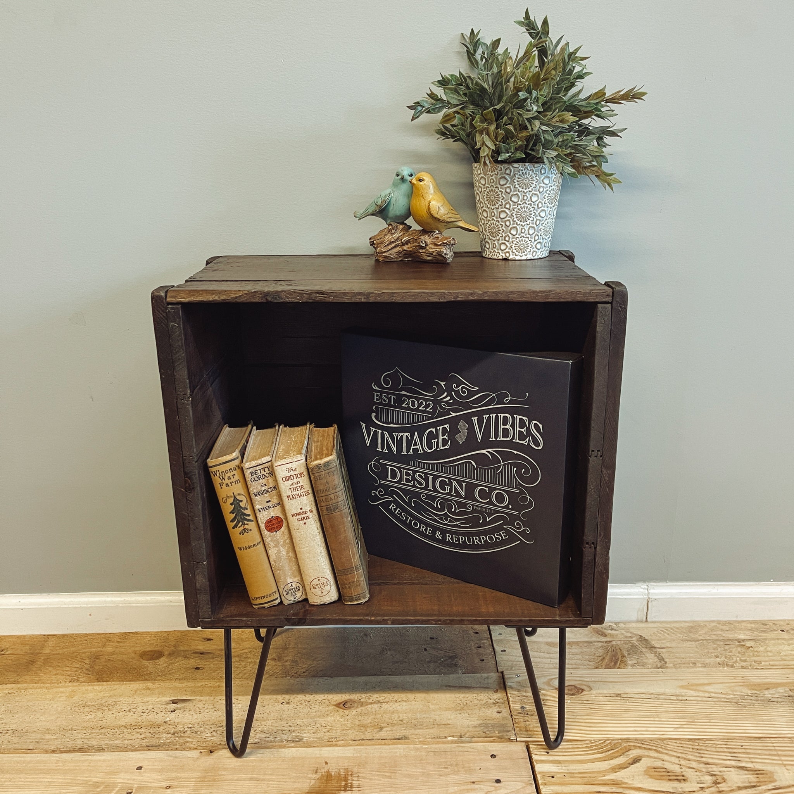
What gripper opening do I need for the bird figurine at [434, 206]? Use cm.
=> 4.4cm
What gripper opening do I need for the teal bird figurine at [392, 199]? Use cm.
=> 4.0cm
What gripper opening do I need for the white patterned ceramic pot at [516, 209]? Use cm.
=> 11.0cm
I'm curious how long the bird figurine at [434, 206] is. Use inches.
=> 3.4in
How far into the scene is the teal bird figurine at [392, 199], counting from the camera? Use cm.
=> 118.0cm
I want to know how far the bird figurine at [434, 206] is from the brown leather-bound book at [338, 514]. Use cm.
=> 36.3cm
